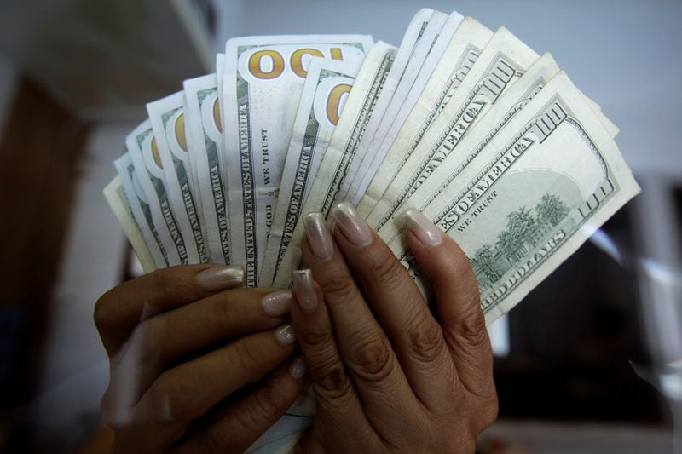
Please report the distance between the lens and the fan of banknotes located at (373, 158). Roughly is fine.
0.18 meters

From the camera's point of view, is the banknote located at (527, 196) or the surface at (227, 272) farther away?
the banknote located at (527, 196)

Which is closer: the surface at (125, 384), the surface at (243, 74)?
the surface at (125, 384)

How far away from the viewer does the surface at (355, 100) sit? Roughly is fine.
0.19 meters

